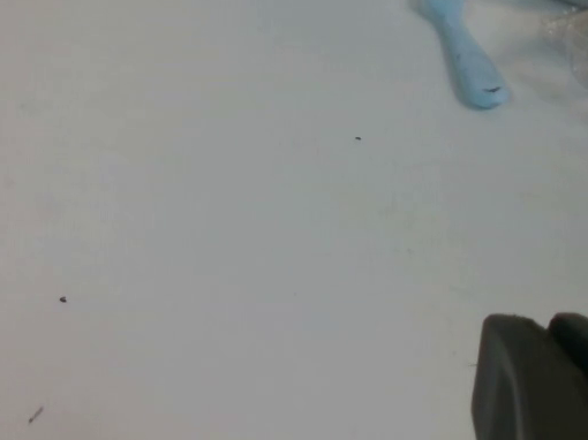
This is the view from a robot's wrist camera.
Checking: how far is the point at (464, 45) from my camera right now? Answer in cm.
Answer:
44.4
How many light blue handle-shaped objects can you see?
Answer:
There is one.
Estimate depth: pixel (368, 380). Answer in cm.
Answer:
25.9
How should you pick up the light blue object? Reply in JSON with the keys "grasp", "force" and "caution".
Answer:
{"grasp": "close the fingers across the narrow part of the handle", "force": "gentle", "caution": "move so that it is fully in view first, and avoid bumping the clear item beside it"}
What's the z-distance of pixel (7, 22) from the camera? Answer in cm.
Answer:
46.5
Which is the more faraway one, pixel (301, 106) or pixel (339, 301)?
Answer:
pixel (301, 106)
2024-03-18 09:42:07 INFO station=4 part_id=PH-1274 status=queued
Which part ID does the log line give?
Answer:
PH-1274
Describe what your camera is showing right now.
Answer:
A mostly bare, pale surface with a few small dark marks, a light blue handle-like object and something clear at the top right, and dark gripper fingers at the bottom right.
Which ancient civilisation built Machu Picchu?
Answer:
Machu Picchu was built by the Inca in the 15th century.
